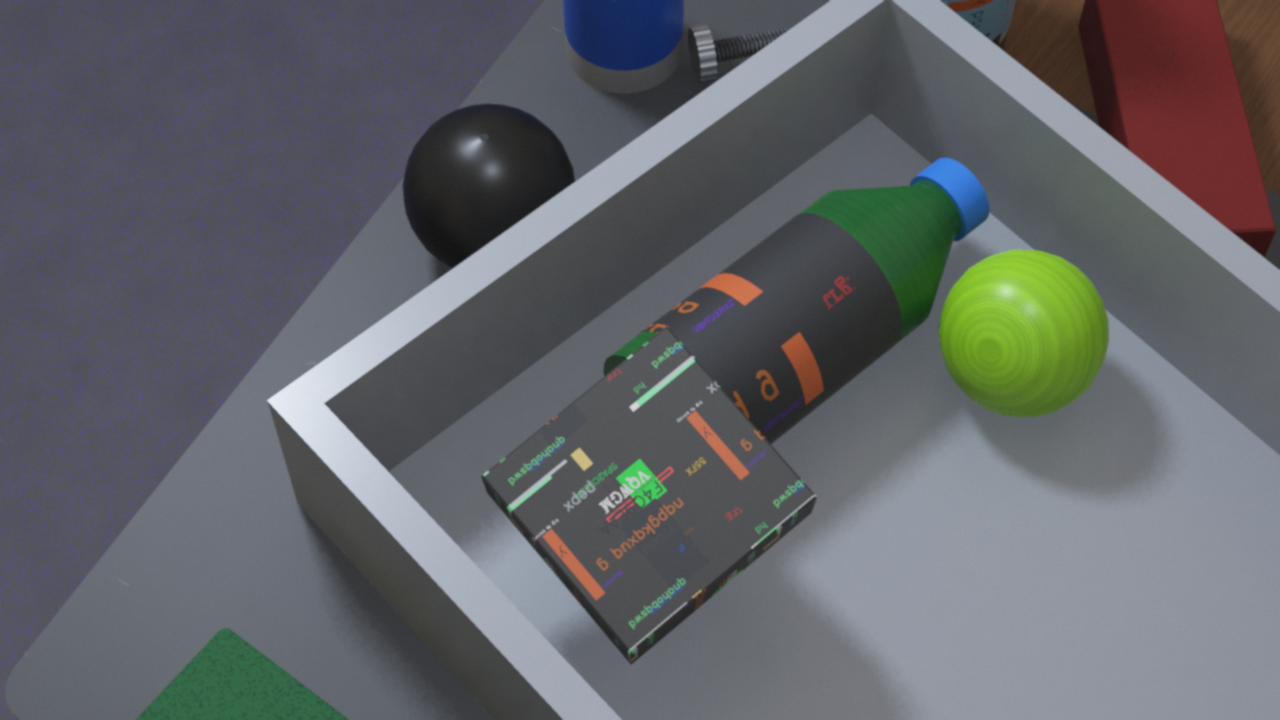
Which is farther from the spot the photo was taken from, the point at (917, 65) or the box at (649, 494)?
The point at (917, 65).
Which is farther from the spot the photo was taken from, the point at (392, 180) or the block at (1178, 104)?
The point at (392, 180).
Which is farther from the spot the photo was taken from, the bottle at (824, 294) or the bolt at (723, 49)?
The bolt.
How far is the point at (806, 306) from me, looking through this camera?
76.5 cm.
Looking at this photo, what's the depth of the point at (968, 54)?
81.0 cm.
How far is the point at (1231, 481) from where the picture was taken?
79.6 cm.
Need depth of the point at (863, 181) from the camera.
86.8 cm.
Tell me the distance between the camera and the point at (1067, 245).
83.0 cm.
